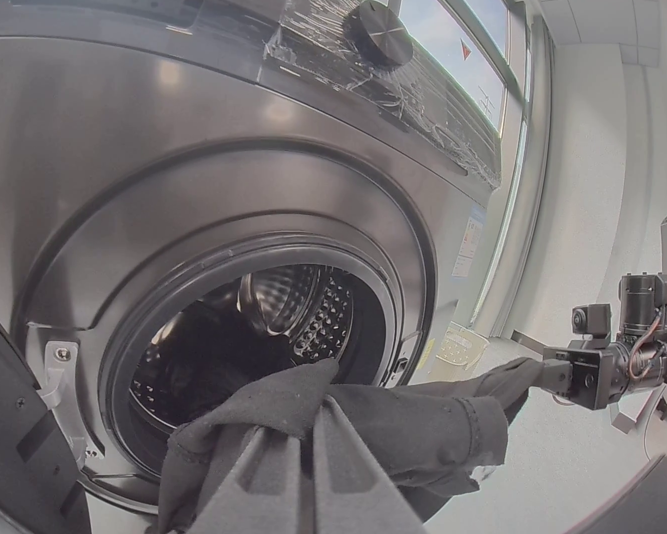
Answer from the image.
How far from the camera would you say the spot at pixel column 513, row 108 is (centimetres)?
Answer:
Around 163.2 centimetres.
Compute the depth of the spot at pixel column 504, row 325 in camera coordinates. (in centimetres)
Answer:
198.8 centimetres from the camera.
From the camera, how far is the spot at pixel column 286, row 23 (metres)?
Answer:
Maybe 0.116 metres.
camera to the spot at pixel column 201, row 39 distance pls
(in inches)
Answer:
Roughly 3.9 inches.
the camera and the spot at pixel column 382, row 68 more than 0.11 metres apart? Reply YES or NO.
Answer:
YES
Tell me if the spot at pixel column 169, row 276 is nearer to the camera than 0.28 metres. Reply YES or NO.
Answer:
YES
